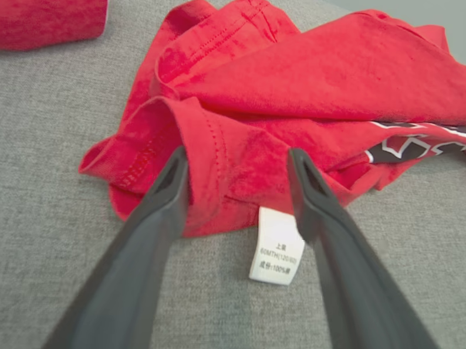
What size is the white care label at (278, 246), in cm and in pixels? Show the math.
True span ~ 3.1 cm
Edges: (273, 283), (284, 212)
Apparent span = sqrt((284 - 273)**2 + (283 - 212)**2) = 72 px
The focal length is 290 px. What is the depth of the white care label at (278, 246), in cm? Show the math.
Depth = focal length * true span / apparent span = 290 * 3.1 / 72 = 12.5 cm
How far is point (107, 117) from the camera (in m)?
0.138
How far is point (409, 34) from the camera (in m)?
0.170
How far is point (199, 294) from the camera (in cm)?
11.5
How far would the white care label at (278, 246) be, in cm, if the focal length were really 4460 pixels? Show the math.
Depth = focal length * true span / apparent span = 4460 * 3.1 / 72 = 192.0 cm
